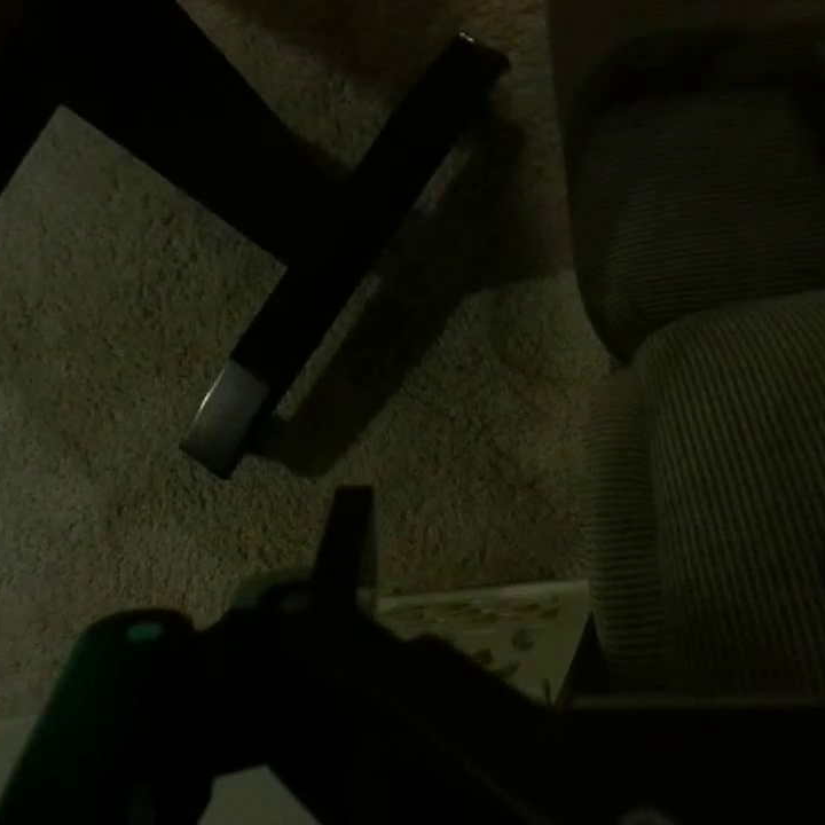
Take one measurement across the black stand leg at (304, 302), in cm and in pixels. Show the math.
Physical size ~ 60.5 cm
Edges: (195, 459), (484, 47)
Apparent size = sqrt((484 - 195)**2 + (459 - 47)**2) = 503 px
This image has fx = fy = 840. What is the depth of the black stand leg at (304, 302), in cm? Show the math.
Depth = focal length * physical size / apparent size = 840 * 60.5 / 503 = 101.0 cm
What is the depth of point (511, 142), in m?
1.10
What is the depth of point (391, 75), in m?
1.13
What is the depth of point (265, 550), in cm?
111.3
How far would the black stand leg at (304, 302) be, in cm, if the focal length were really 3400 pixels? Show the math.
Depth = focal length * physical size / apparent size = 3400 * 60.5 / 503 = 408.9 cm
